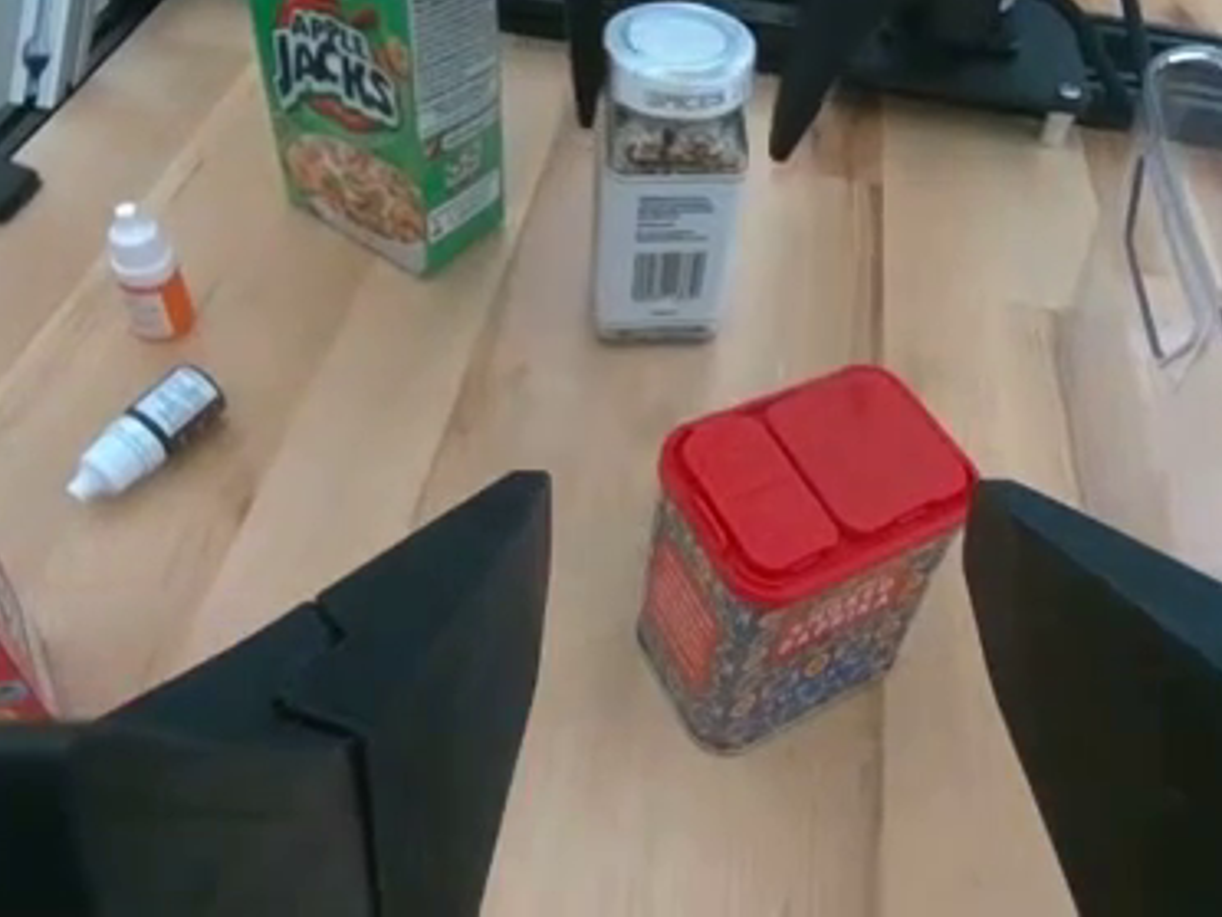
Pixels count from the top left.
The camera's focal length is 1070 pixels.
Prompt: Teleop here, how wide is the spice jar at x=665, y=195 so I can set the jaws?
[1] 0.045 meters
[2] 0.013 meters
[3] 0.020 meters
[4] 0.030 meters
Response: 1

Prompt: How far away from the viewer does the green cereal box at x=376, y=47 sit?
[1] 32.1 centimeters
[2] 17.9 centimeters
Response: 1

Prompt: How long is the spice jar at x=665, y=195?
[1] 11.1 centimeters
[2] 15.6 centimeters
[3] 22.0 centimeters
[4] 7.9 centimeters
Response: 1

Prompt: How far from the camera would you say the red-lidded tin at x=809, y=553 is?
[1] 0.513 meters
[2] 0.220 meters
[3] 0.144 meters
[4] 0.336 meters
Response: 2

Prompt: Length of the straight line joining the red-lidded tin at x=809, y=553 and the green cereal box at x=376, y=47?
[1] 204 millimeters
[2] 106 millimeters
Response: 1

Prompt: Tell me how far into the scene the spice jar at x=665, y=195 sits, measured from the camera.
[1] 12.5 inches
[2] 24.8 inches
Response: 1

